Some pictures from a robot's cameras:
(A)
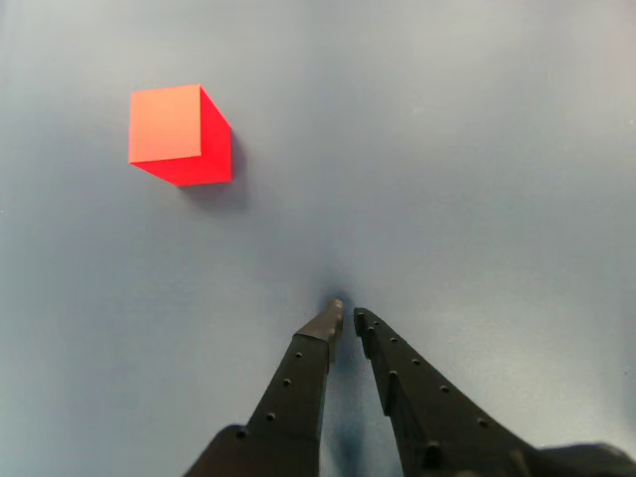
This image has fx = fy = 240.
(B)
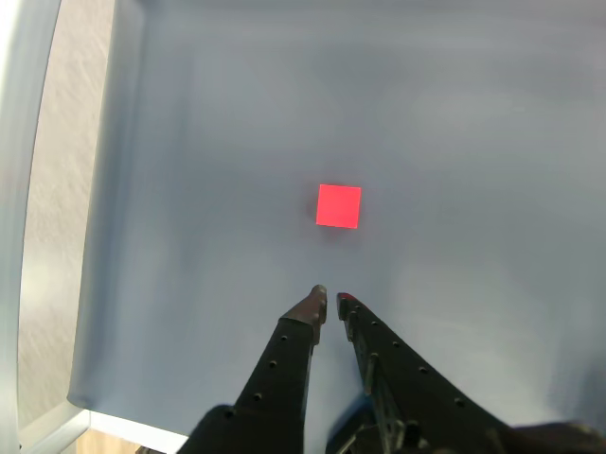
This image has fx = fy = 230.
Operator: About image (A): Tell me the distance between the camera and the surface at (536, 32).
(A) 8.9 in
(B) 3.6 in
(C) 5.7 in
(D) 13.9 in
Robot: (C) 5.7 in
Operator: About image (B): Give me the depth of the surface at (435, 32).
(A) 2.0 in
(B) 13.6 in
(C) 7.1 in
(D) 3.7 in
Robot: (C) 7.1 in
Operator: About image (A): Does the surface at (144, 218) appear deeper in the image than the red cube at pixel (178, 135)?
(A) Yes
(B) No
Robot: (A) Yes
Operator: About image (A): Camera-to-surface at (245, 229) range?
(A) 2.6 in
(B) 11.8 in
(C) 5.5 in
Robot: (C) 5.5 in
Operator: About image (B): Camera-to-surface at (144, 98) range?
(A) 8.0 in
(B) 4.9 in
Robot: (A) 8.0 in
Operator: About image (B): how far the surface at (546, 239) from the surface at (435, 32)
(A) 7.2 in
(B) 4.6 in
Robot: (A) 7.2 in
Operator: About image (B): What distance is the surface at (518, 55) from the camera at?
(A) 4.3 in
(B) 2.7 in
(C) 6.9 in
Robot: (C) 6.9 in
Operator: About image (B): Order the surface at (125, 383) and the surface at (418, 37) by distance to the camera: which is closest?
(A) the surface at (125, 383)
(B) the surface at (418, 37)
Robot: (B) the surface at (418, 37)
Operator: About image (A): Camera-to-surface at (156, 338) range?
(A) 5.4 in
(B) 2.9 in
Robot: (A) 5.4 in
